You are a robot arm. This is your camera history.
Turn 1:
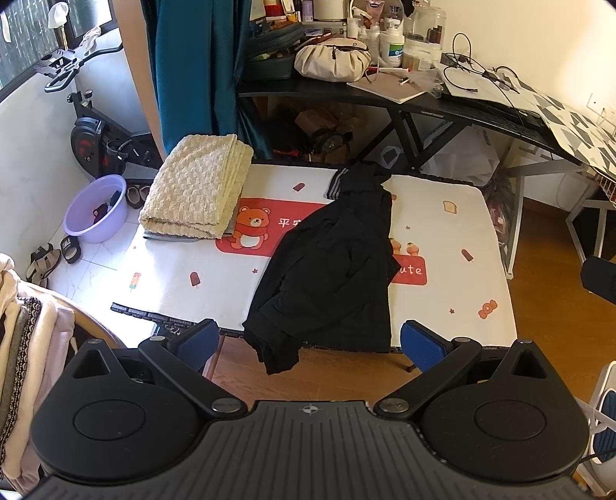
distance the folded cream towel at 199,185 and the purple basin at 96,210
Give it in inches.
Close to 55.5 in.
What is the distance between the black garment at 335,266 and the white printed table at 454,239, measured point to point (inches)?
Around 12.6 in.
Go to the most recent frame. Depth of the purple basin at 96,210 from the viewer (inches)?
Roughly 58.9 in.
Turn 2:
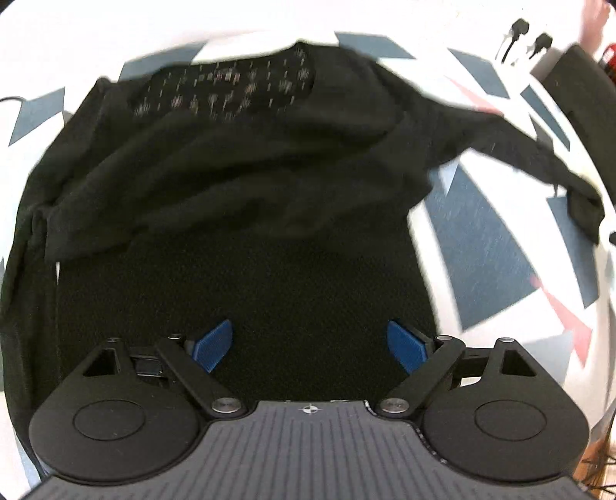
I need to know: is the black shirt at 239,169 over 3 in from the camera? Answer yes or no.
Yes
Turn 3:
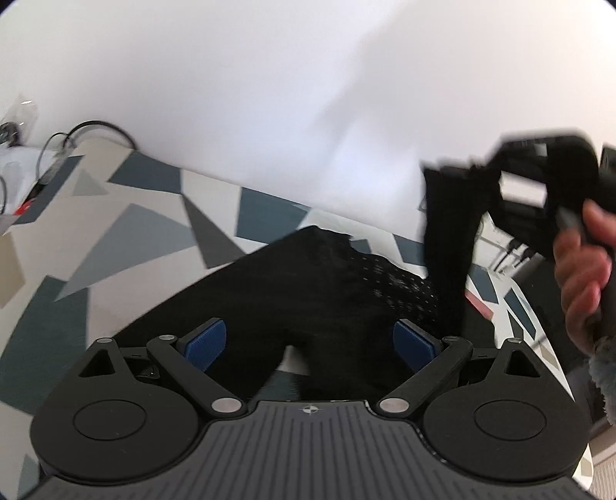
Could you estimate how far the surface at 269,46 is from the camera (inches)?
Close to 11.5 in.
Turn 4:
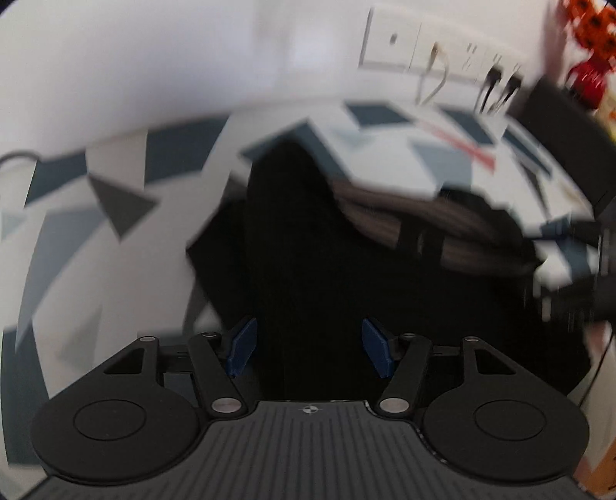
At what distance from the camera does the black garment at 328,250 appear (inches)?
Somewhere near 7.4 in.
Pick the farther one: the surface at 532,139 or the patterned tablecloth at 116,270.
The surface at 532,139, it's more distant.
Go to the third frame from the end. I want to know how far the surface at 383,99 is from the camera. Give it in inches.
Close to 8.5 in.
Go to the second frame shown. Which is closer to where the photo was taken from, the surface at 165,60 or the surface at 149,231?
The surface at 149,231 is nearer the lens.
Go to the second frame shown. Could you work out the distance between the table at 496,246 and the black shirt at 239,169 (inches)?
~7.8 in
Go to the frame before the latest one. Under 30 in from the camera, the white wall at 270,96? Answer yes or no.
Yes
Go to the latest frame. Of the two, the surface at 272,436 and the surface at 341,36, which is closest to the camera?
The surface at 272,436, I think.
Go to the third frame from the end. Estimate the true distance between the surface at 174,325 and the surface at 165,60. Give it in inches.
The distance is about 10.4 in.
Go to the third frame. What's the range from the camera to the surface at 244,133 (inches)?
I'd say 14.5 in.
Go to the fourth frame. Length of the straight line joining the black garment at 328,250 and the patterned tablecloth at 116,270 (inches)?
Straight line: 6.6 in.
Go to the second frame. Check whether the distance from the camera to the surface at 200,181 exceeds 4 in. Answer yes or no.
Yes
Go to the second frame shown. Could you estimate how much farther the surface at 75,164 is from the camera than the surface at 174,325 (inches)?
About 0.9 in further away.
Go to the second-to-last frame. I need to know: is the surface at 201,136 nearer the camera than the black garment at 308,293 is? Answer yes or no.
No
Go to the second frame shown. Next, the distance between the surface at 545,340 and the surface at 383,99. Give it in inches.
Just about 9.7 in.
